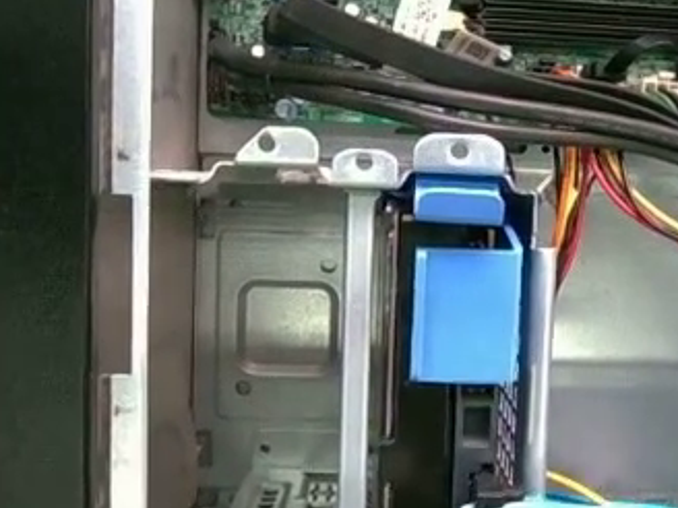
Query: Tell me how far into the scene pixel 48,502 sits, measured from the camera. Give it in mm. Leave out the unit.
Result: 147
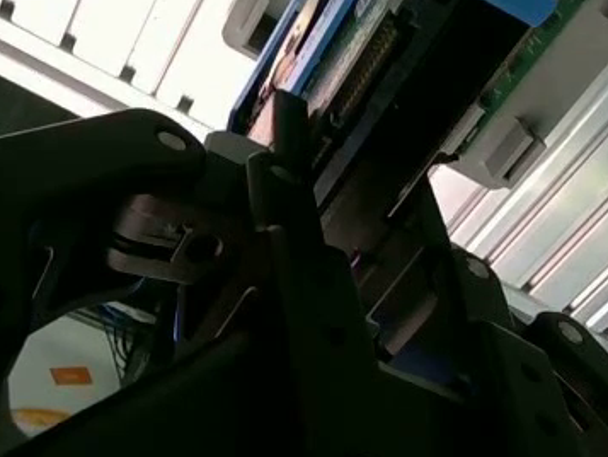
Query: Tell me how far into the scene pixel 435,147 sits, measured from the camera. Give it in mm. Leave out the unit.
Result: 131
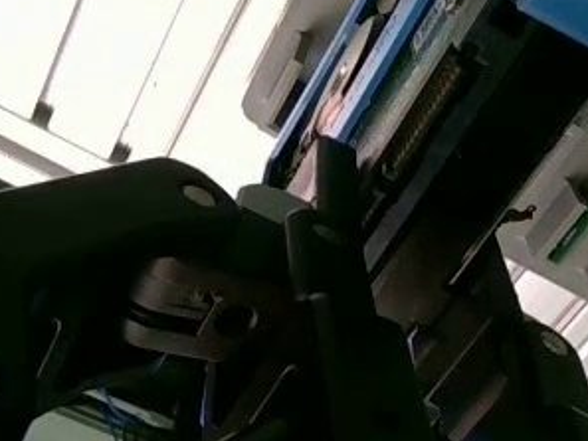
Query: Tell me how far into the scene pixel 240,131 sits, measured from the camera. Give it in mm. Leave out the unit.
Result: 373
